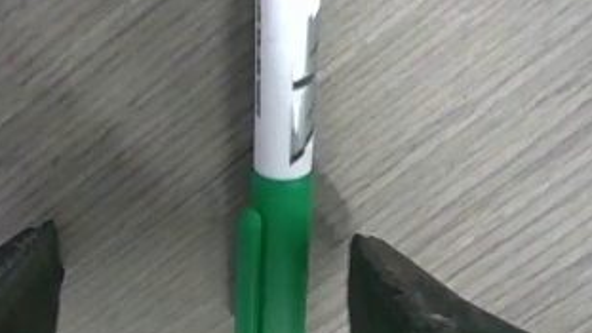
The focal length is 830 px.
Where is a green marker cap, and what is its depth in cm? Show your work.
Pixel: (273, 227)
Opposite edges: (236, 269), (306, 273)
Size in the image = √((306 - 236)² + (273 - 269)²) = 70 px
True size ≈ 1.3 cm
Depth = focal length · true size / size in the image = 830 · 1.3 / 70 = 15.4 cm
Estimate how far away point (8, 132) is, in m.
0.143
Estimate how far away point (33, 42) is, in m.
0.137
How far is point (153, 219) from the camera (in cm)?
15.3
